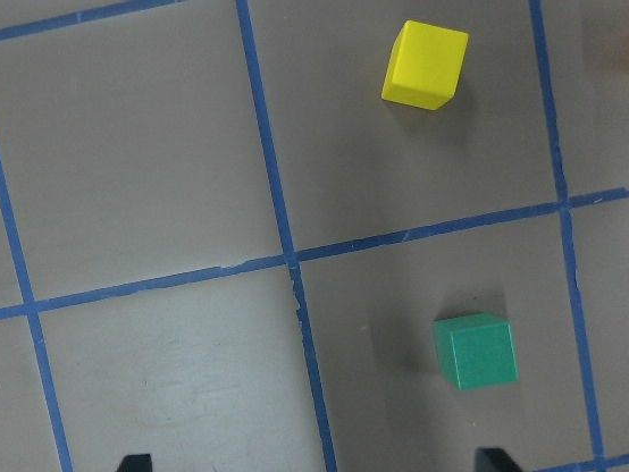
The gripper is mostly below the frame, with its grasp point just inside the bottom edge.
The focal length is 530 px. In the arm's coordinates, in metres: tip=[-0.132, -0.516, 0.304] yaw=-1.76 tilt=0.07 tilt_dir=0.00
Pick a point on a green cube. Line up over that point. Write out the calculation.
Green cube: pixel (476, 354)
Where the gripper would land: (290, 324)
Error right in the image ≈ 0.148 m
Error up in the image ≈ -0.021 m
Image right, in the arm's axes = (cos(yaw), sin(yaw)) = (cos(-1.76), sin(-1.76)) = (-0.188, -0.982)
Image up, in the arm's axes = (-sin(yaw), cos(yaw)) = (0.982, -0.188)
Move = error right × image right + error up × image up = 0.148 × (-0.188, -0.982) + (-0.021) × (0.982, -0.188) = (-0.048, -0.141) m
Target = tip + move = (-0.132, -0.516) + (-0.048, -0.141) = (-0.180, -0.657) m
Distance to move = √((-0.048)² + (-0.141)²) = 0.149 m
Lined up before the move (within 0.02 m)? 0.149 ≥ 0.02, so no
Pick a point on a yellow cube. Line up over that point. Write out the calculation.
Yellow cube: pixel (428, 53)
Where the gripper would land: (290, 324)
Error right in the image ≈ 0.107 m
Error up in the image ≈ 0.213 m
Image right, in the arm's axes = (cos(yaw), sin(yaw)) = (cos(-1.76), sin(-1.76)) = (-0.188, -0.982)
Image up, in the arm's axes = (-sin(yaw), cos(yaw)) = (0.982, -0.188)
Move = error right × image right + error up × image up = 0.107 × (-0.188, -0.982) + 0.213 × (0.982, -0.188) = (0.189, -0.145) m
Target = tip + move = (-0.132, -0.516) + (0.189, -0.145) = (0.057, -0.661) m
Distance to move = √(0.189² + (-0.145)²) = 0.238 m
Lined up before the move (within 0.02 m)? 0.238 ≥ 0.02, so no
